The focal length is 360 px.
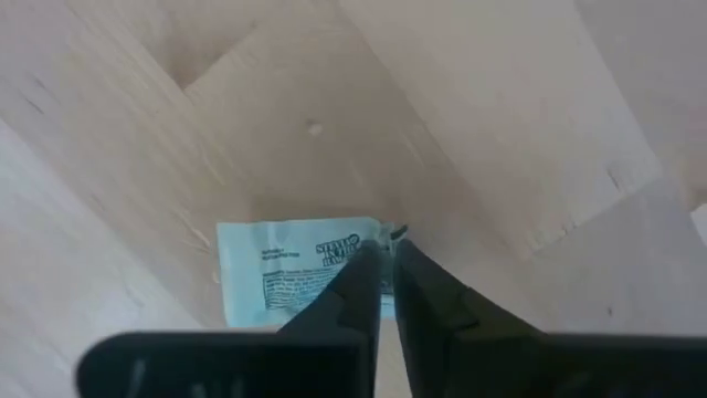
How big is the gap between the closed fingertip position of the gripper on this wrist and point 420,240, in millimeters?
16

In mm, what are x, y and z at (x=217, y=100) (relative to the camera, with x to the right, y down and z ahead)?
(-32, -23, 86)

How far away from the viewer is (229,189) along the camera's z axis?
0.305 feet

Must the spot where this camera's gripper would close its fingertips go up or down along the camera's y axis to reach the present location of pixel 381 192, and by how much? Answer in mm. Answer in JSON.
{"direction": "up", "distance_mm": 19}

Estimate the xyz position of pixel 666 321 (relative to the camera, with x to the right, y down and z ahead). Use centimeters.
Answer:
(9.1, 3.6, 10.3)

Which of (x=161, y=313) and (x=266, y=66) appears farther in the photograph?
(x=161, y=313)

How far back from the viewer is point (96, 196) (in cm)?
9.4

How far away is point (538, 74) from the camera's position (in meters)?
0.083

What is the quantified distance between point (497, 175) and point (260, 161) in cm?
6.0

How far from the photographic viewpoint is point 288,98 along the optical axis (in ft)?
0.282

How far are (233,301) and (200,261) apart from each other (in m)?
0.015

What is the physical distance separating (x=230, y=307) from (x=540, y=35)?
4.00 inches

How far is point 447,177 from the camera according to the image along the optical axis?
0.298 feet

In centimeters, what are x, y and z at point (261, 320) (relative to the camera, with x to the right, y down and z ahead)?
(-2.4, 3.3, 9.6)

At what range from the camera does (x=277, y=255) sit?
9.2cm

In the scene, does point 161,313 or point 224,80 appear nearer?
point 224,80

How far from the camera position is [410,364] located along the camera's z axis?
3.49 inches

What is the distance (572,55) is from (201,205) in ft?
0.321

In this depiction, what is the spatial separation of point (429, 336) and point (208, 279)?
0.207 ft

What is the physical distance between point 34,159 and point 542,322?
0.145 metres

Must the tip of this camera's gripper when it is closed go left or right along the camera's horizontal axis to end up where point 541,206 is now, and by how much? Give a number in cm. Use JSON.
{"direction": "right", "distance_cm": 3.9}

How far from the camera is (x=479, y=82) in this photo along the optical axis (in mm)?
84

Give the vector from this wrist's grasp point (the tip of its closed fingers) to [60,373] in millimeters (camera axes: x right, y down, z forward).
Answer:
(-103, 38, 3)

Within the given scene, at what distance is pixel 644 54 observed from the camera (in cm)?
8.1
